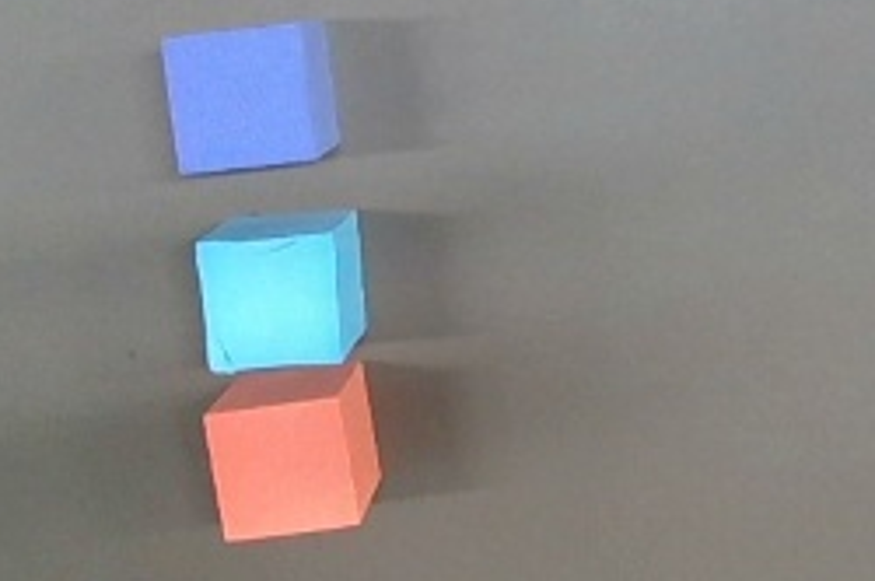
the orange block located at <288, 428> physical width: 71 mm
the blue block located at <278, 278> depth from viewpoint: 600 mm
lens-to-orange block located at <288, 428> distance: 606 mm
